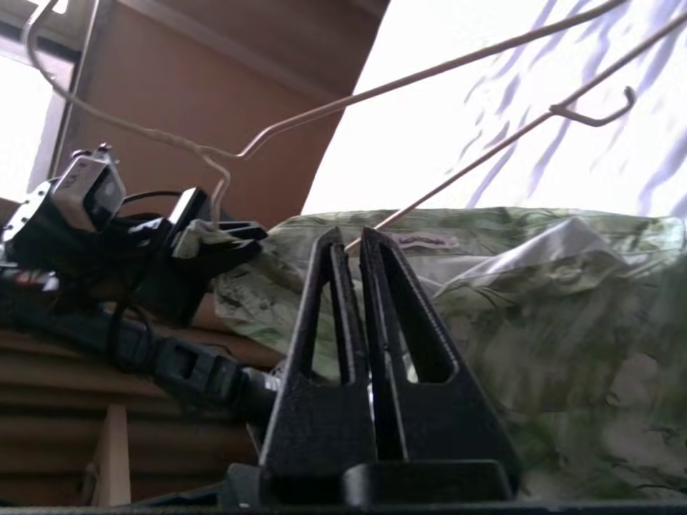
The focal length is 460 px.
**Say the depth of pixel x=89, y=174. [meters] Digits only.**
0.339

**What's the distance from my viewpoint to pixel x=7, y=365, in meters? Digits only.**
1.350

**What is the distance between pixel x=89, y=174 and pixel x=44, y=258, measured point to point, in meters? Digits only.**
0.086

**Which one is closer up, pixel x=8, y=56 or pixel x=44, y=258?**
pixel x=44, y=258

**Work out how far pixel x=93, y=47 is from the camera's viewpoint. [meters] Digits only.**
1.225

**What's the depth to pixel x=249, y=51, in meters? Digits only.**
1.446

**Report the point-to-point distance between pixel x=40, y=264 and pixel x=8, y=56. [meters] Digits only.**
1.201

